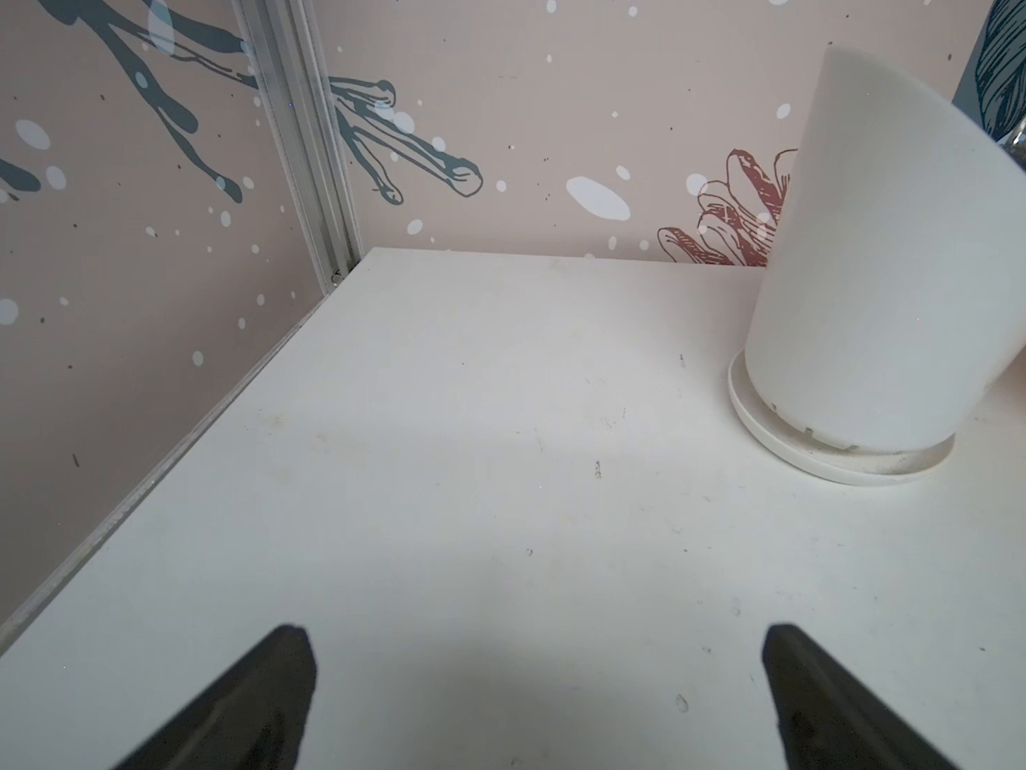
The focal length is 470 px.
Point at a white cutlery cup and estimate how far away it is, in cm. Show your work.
Position in the image: (925, 260)
Endpoints: (870, 452), (966, 117)
Span in pixels = √((966 − 870)² + (452 − 117)²) = 348 px
True span ≈ 13.7 cm
Distance from the camera = focal length × true span / span in pixels = 470 × 13.7 / 348 = 18.5 cm
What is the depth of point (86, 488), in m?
0.277
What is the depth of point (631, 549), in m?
0.226
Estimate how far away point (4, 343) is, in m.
0.239
